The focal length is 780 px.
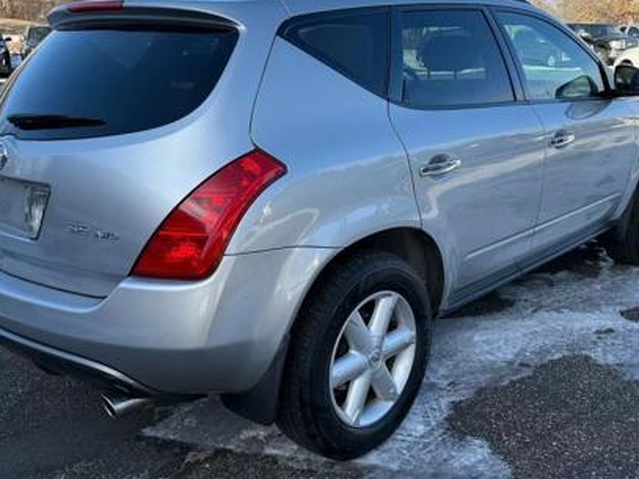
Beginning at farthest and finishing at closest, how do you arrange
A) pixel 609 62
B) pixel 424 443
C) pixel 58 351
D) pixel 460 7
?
pixel 609 62 > pixel 460 7 > pixel 424 443 > pixel 58 351

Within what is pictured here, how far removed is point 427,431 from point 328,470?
1.57 feet

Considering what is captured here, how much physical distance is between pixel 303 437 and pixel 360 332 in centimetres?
42

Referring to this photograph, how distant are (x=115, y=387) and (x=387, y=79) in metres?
1.51

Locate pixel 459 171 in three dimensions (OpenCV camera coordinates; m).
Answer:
(0.57, -0.28, 3.20)

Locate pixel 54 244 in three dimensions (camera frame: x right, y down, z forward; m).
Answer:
(-0.88, 0.02, 2.60)

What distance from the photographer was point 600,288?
15.6 ft

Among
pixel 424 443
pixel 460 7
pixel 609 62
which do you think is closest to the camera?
pixel 424 443

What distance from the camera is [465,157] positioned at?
10.6 feet

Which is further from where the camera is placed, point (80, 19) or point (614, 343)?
point (614, 343)

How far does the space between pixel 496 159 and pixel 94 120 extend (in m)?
1.74

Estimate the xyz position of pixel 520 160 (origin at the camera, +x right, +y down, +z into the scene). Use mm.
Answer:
(927, -363, 3619)

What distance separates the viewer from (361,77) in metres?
2.92

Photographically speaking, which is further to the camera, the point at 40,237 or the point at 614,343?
the point at 614,343

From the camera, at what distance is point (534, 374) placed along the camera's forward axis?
3627 millimetres

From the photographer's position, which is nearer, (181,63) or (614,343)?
(181,63)

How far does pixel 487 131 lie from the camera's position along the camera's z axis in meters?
3.40

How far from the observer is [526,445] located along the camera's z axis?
120 inches

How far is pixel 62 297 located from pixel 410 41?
1.71 metres

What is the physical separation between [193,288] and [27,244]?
72 centimetres

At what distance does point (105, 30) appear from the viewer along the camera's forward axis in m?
2.90

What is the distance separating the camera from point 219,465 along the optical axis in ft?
9.58

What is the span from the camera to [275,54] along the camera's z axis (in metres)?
2.63
